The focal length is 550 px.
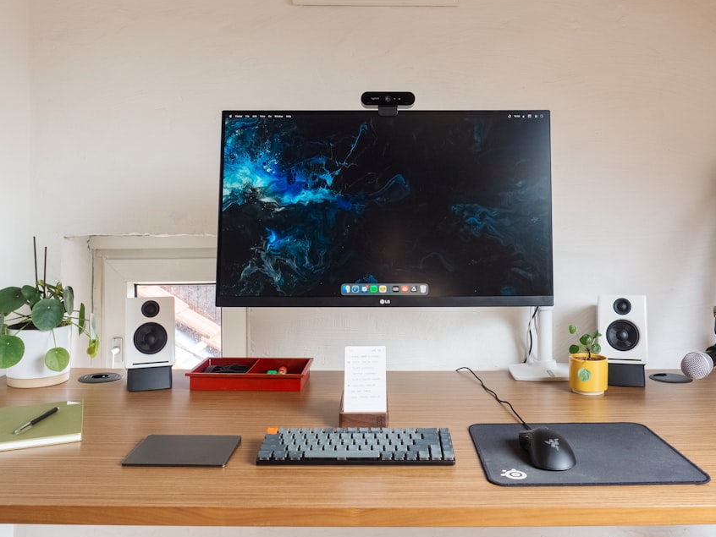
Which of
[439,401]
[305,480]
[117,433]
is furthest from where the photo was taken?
[439,401]

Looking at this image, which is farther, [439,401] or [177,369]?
[177,369]

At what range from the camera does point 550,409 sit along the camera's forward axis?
106 centimetres

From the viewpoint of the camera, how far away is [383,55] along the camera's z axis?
1438mm

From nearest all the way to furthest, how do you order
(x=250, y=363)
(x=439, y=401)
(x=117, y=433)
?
(x=117, y=433) → (x=439, y=401) → (x=250, y=363)

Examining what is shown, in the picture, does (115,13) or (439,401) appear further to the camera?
(115,13)

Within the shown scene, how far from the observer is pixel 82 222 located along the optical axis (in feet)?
4.77

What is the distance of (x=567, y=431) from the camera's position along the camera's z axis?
0.94 m

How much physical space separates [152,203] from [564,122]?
3.60 feet

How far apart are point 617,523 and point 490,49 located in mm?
1161

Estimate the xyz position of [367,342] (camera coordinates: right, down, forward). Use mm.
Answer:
(26, 195, 1465)

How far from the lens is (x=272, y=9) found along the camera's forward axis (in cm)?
144

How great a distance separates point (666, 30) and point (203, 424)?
147 cm

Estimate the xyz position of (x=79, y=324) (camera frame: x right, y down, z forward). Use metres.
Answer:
(-0.70, 0.14, 1.38)

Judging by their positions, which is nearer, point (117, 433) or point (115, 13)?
point (117, 433)

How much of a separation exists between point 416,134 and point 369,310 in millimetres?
506

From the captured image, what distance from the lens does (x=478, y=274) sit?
116cm

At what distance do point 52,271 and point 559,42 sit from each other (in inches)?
57.6

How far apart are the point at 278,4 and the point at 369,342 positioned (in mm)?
920

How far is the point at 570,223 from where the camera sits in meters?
1.44

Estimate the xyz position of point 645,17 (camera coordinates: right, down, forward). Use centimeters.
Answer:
(75, -65, 143)

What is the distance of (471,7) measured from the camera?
1.44 m

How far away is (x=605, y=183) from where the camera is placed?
1437mm
